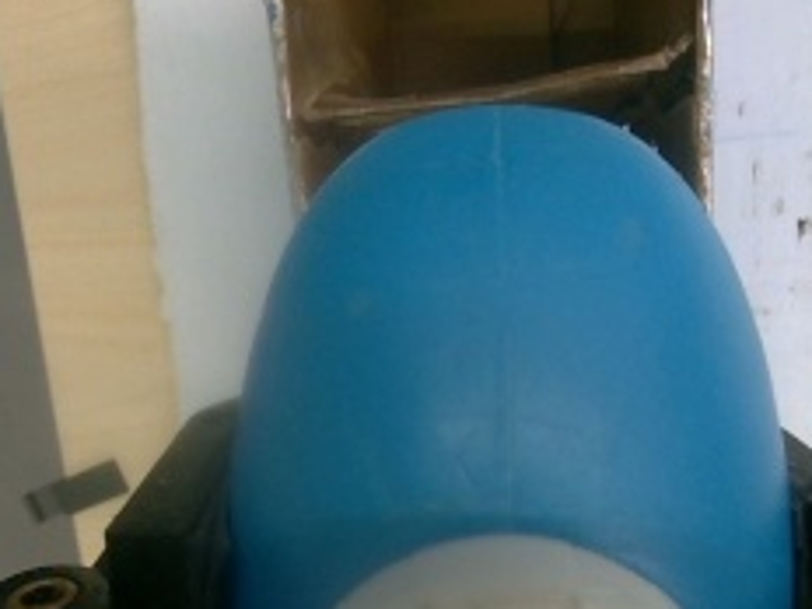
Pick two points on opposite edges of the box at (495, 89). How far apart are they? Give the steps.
Physical span ≈ 10.5 cm
Opposite edges: (281, 89), (708, 89)
Span in the image = 708 - 281 = 427 px
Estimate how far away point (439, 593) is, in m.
0.061
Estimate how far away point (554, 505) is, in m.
0.068
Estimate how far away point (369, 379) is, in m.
0.073
